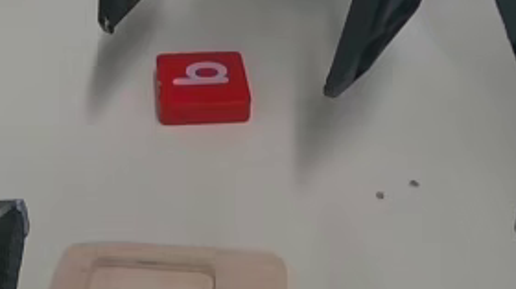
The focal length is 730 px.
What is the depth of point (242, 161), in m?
0.24
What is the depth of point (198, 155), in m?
0.24
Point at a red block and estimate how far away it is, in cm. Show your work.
Pixel: (201, 89)
Edges: (155, 90), (247, 86)
Size in pixels = √((247 − 155)² + (90 − 86)²) = 92 px
True size ≈ 3.2 cm
Depth = focal length × true size / size in pixels = 730 × 3.2 / 92 = 25.4 cm
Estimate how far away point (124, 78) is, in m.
0.27
